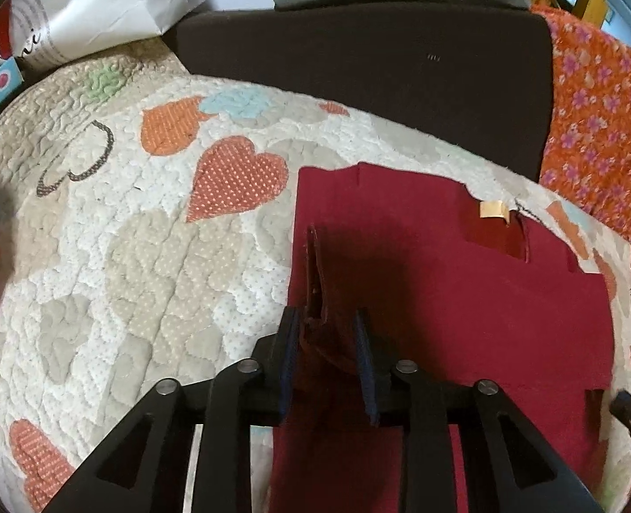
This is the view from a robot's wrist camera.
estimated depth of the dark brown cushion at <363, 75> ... 0.297 meters
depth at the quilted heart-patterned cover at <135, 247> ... 0.174 meters
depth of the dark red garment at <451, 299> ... 0.175 meters
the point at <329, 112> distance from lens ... 0.294 meters
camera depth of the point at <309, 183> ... 0.182 meters
